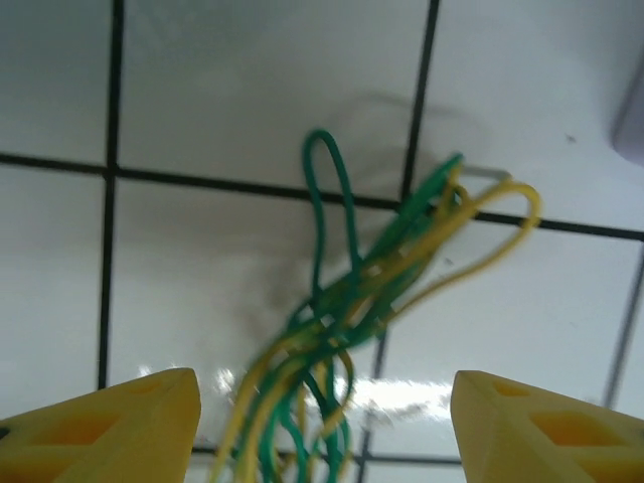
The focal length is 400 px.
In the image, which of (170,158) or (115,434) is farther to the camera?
(170,158)

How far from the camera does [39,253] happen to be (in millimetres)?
132

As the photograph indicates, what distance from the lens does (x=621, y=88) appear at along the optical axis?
14.1cm

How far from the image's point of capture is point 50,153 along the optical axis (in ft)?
0.418

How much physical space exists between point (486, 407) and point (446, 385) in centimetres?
8.4

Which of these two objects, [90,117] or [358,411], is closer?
[90,117]

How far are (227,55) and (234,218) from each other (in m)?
0.053

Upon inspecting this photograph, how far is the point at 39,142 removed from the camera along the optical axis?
0.415 ft

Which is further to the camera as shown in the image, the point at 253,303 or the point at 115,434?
the point at 253,303

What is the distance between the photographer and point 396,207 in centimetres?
14.1

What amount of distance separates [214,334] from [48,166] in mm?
78

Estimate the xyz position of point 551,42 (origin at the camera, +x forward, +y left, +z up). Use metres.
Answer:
(0.136, -0.080, 0.069)

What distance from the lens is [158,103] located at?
128 millimetres

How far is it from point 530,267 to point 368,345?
0.068 meters

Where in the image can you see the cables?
(362, 292)

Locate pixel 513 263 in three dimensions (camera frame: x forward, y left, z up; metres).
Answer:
(0.149, -0.073, -0.007)

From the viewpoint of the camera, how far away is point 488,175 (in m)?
0.142

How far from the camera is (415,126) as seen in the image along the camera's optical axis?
0.137 m
